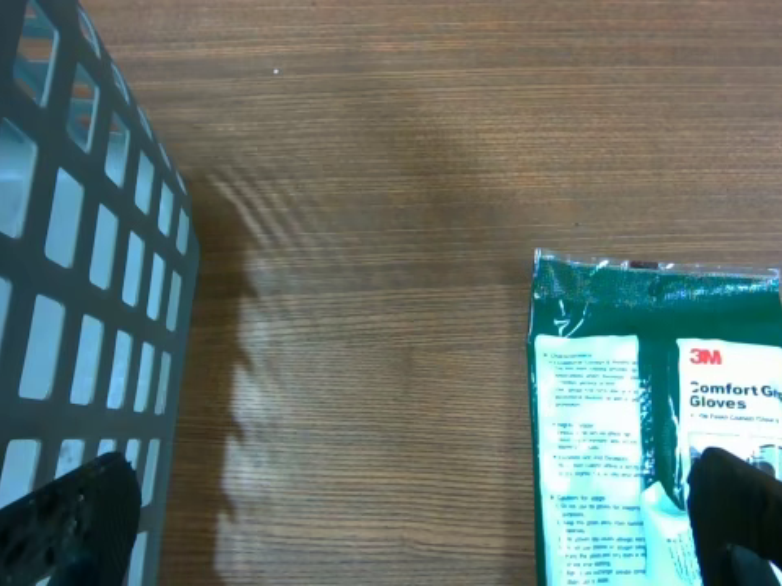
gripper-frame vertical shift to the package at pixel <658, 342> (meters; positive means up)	-0.067
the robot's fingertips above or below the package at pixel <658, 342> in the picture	below
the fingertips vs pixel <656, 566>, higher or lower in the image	higher
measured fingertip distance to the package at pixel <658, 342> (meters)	0.211
